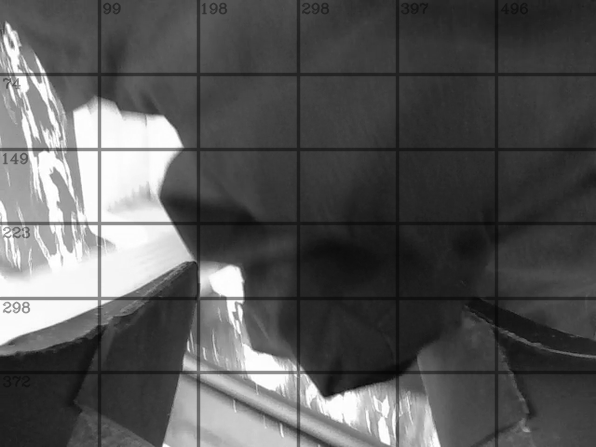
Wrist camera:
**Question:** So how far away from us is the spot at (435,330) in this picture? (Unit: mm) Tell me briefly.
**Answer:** Approximately 86 millimetres.

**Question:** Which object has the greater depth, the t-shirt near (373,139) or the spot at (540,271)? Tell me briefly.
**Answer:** The spot at (540,271) is further away.

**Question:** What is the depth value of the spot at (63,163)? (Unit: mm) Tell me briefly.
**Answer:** It's about 359 millimetres away.

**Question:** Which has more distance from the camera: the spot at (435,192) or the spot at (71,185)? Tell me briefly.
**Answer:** That's the spot at (71,185).

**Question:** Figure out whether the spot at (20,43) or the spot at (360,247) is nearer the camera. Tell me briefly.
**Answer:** That would be the spot at (360,247).

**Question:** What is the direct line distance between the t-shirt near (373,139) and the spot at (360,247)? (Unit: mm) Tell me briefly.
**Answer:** My estimate is 39 millimetres.

